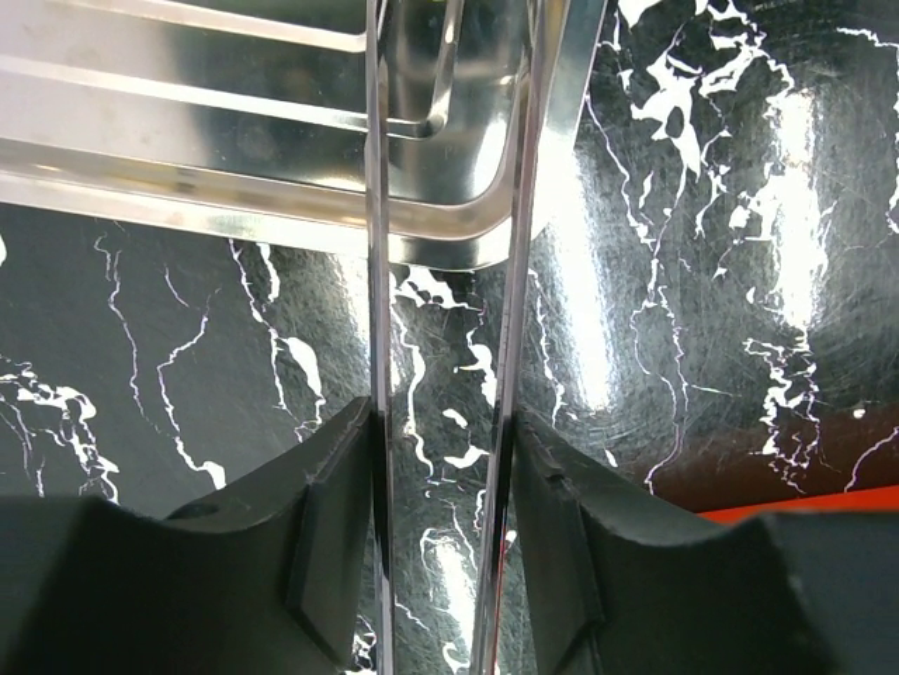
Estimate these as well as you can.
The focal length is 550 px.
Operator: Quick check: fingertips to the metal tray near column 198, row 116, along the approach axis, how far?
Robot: Roughly 91 millimeters.
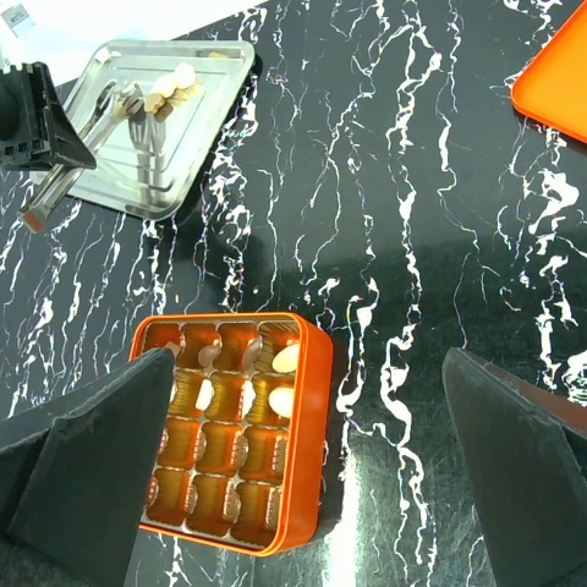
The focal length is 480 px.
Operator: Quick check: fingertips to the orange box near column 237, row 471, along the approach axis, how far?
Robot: Roughly 66 millimeters.
